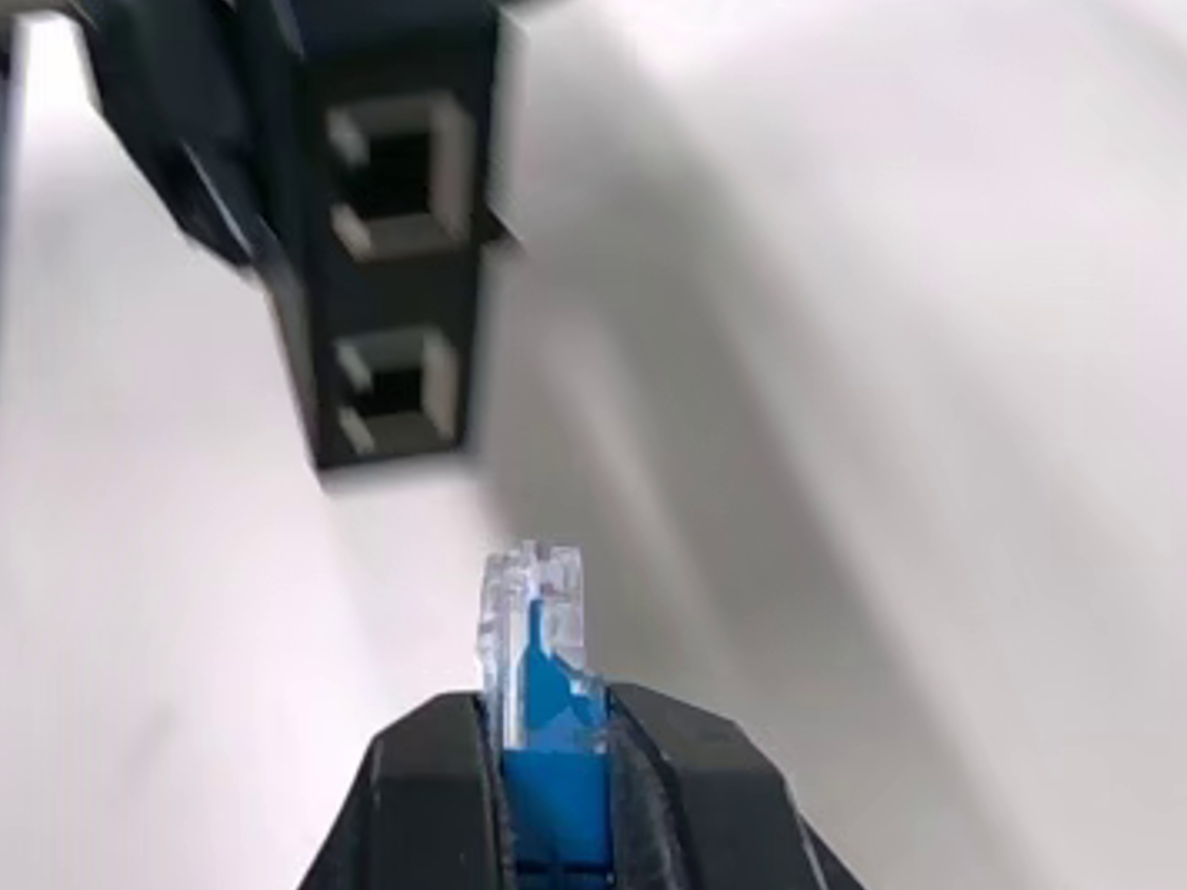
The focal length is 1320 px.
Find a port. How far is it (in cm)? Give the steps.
Location: (405, 148)
Edge pixels: (334, 182), (471, 171)
Size in the image = √((471 - 334)² + (182 - 171)²) = 137 px
Actual size ≈ 1.3 cm
Depth = focal length · actual size / size in the image = 1320 · 1.3 / 137 = 12.5 cm
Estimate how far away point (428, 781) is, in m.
0.079
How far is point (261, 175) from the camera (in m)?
0.145
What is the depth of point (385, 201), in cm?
12.6
